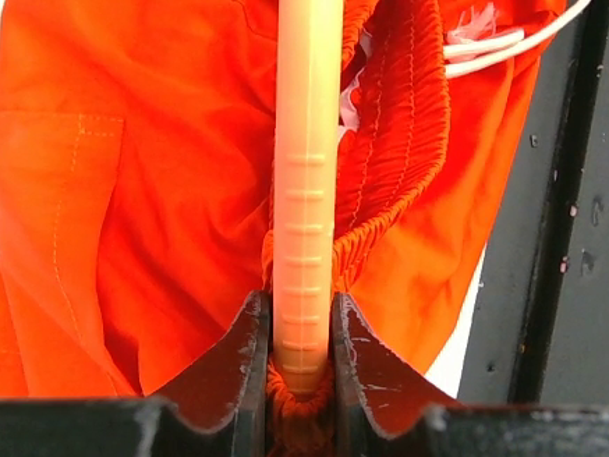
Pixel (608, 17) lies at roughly 29.2 centimetres from the camera.
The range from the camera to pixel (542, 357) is 27.7 centimetres.
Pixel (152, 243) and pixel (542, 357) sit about 20.2 centimetres from each other.
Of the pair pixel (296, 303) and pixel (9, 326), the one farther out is pixel (9, 326).
